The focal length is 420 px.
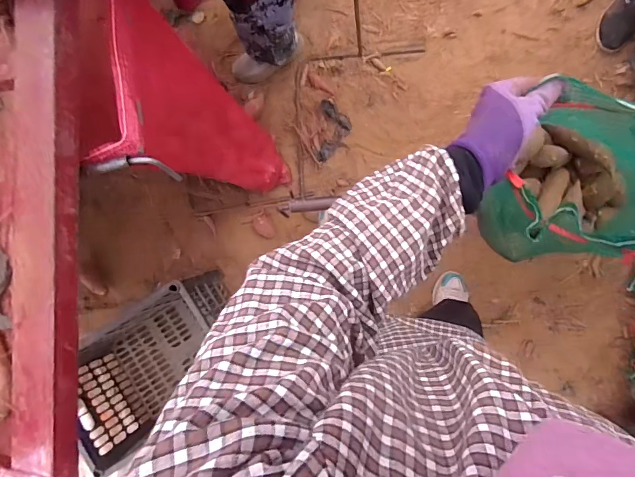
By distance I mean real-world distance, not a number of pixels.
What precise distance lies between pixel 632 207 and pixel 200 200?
4.207 feet

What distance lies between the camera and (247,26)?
3.722ft

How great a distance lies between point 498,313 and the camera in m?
1.291

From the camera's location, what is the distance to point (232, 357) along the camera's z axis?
0.251m

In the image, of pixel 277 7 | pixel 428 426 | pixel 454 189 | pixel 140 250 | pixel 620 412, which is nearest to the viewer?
pixel 428 426

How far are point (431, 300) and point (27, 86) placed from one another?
3.779ft

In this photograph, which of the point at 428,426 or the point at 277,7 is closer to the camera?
the point at 428,426

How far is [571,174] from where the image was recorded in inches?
35.01

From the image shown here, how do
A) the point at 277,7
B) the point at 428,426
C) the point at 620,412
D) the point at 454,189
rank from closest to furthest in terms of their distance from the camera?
the point at 428,426 → the point at 454,189 → the point at 277,7 → the point at 620,412

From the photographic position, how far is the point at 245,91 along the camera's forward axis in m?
1.411

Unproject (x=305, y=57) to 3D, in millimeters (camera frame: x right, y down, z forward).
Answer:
(-35, -603, 1366)

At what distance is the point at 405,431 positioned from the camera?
230 mm

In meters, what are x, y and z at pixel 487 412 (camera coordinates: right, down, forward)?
(0.095, 0.096, 0.227)

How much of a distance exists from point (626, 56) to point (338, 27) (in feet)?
3.021

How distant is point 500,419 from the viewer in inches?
8.79

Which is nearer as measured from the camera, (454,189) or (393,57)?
(454,189)

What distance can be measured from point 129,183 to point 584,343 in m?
1.532

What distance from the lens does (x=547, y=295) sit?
4.178ft

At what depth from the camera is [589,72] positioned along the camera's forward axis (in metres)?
1.285

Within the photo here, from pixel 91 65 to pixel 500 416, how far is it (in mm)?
743

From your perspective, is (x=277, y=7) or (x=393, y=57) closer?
(x=277, y=7)

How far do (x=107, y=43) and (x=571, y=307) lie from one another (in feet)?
4.537

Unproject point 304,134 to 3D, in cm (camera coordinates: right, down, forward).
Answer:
(-3.9, -34.3, 136.2)
